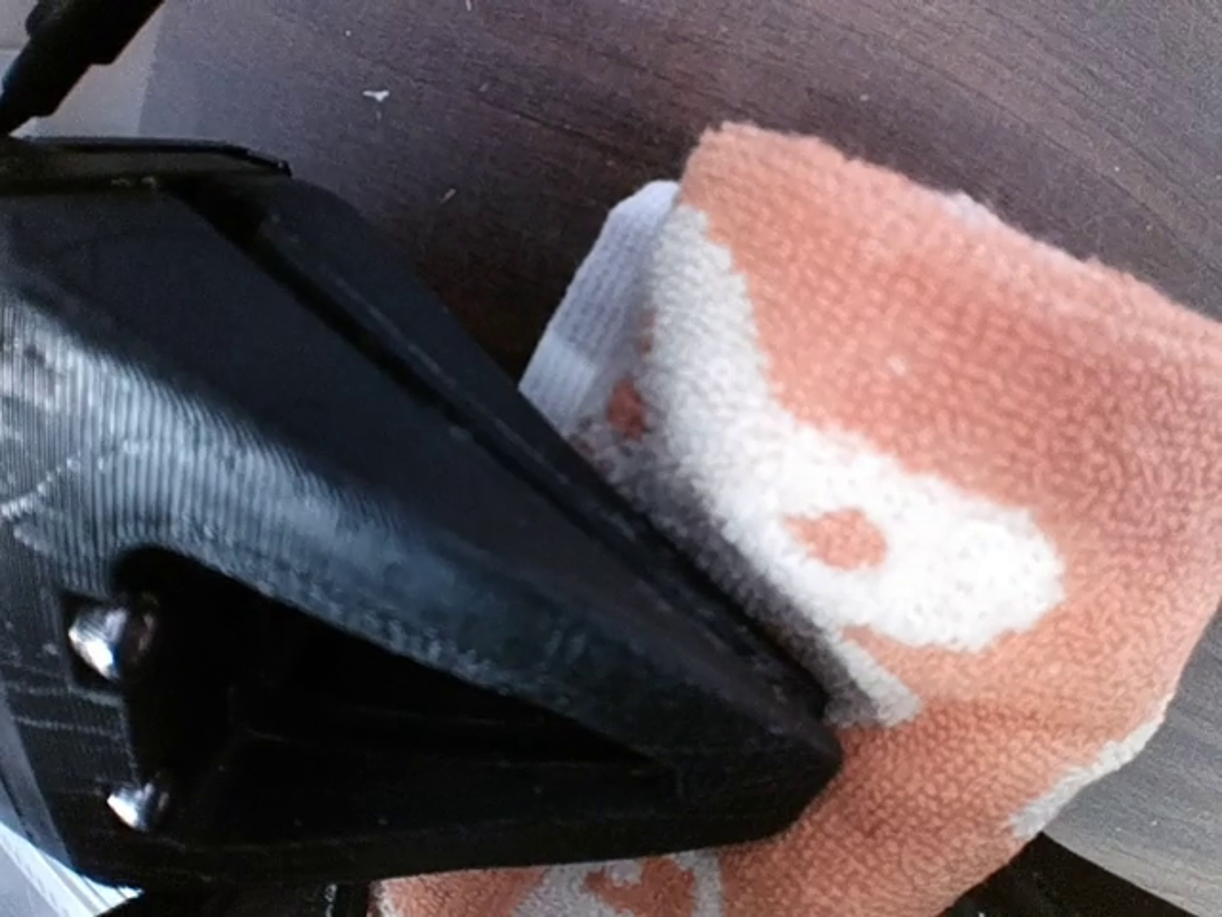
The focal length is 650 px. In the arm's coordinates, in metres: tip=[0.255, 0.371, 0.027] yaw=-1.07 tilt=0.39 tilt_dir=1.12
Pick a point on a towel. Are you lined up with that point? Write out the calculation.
Towel: pixel (927, 430)
Spot straight below the gripper: (649, 756)
Offset right in the picture ≈ 0.032 m
Offset up in the picture ≈ 0.060 m
Picture right, in the arm's axes = (cos(yaw), sin(yaw)) = (cos(-1.07), sin(-1.07)) = (0.480, -0.877)
Picture up, in the arm's axes = (-sin(yaw), cos(yaw)) = (0.877, 0.480)
Move = offset right × picture right + offset up × picture up = 0.032 × (0.480, -0.877) + 0.060 × (0.877, 0.480) = (0.068, 0.001) m
New position = tip + move = (0.255, 0.371) + (0.068, 0.001) = (0.323, 0.372) m
Length of the move = √(0.068² + 0.001²) = 0.068 m
Lined up (within 0.02 m)? 0.068 ≥ 0.02, so no
